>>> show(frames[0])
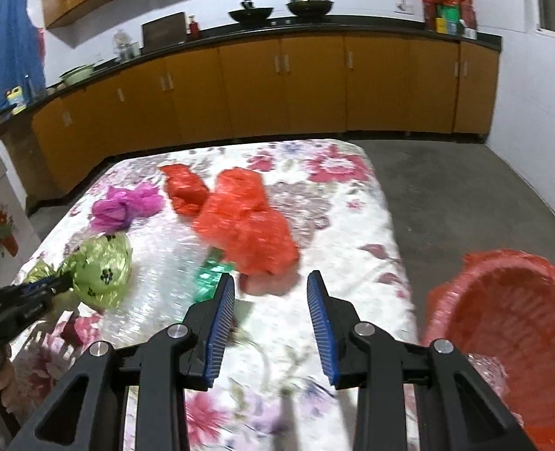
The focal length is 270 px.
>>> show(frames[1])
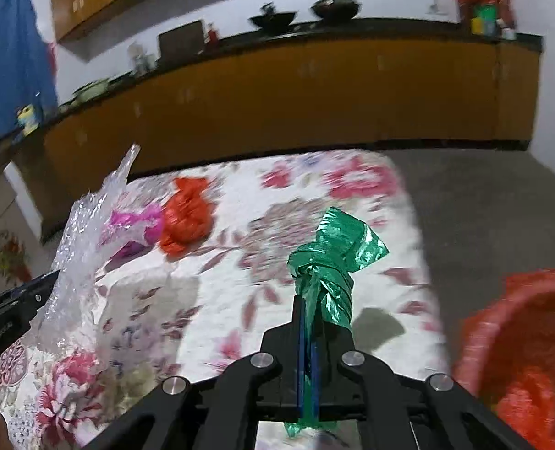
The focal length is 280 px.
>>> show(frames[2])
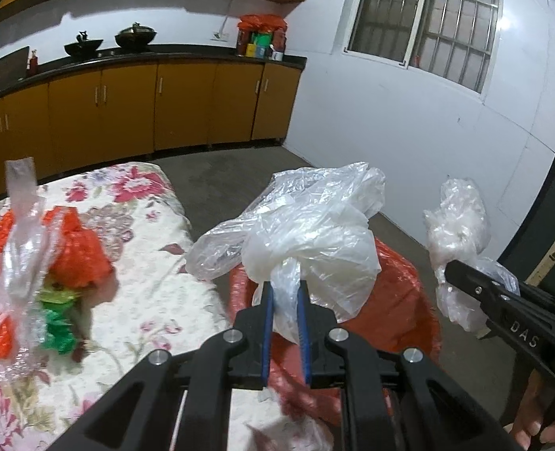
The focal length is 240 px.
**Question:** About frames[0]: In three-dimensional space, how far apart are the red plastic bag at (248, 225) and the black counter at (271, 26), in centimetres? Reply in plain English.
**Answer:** Taking depth into account, the red plastic bag at (248, 225) and the black counter at (271, 26) are 157.6 cm apart.

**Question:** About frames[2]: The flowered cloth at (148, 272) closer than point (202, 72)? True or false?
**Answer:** True

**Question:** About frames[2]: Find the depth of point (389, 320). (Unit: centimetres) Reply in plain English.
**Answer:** From the lens, point (389, 320) is about 34.9 cm away.

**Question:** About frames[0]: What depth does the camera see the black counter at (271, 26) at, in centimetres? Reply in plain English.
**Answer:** The camera's distance to the black counter at (271, 26) comes out to 127.4 cm.

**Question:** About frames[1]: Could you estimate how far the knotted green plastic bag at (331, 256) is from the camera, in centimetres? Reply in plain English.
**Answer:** The range from the camera to the knotted green plastic bag at (331, 256) is 15.1 cm.

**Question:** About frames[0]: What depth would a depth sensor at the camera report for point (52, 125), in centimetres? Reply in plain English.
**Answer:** Measured from the camera, point (52, 125) is 123.1 cm away.

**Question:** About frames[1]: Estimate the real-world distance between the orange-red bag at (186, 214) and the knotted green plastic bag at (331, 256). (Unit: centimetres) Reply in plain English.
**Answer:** The straight-line distance between the orange-red bag at (186, 214) and the knotted green plastic bag at (331, 256) is 23.4 cm.

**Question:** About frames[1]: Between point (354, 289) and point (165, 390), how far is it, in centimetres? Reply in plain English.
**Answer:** A string stretched from point (165, 390) to point (354, 289) would measure 20.5 cm.

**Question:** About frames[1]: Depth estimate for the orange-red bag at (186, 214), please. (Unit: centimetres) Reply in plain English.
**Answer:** The orange-red bag at (186, 214) sits 33.6 cm from the camera.

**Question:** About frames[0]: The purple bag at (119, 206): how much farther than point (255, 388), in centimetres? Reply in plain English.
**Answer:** Behind point (255, 388), at a greater camera distance, sits the purple bag at (119, 206), by 15.0 cm.

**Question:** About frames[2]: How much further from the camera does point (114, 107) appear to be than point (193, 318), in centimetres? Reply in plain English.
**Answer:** The distance from the camera to point (114, 107) exceeds that to point (193, 318) by 92.8 cm.

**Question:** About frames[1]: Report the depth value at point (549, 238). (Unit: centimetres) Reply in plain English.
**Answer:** Relative to the camera, point (549, 238) sits at a depth of 77.5 cm.

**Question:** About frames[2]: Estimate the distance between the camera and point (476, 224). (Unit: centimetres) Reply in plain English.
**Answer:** From the look of it, point (476, 224) is 14.9 cm from the camera.

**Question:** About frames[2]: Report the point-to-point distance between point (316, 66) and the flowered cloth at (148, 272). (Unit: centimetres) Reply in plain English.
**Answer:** The direct distance between point (316, 66) and the flowered cloth at (148, 272) works out to 198.1 cm.

